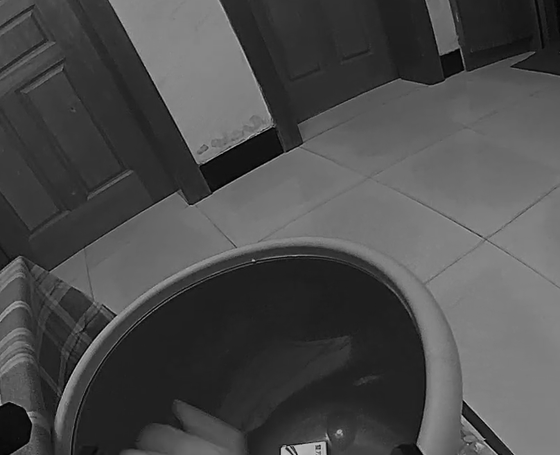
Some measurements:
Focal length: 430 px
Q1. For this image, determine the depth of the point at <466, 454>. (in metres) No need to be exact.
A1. 0.4

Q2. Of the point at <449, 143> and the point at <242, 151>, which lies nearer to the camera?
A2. point at <449, 143>

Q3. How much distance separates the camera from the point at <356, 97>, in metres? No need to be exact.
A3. 2.1

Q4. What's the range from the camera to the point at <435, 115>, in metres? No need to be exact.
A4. 1.7

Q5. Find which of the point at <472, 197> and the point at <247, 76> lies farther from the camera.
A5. point at <247, 76>

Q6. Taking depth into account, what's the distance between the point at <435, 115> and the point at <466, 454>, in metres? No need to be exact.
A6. 1.6

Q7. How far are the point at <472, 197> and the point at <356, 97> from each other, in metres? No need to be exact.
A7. 1.1

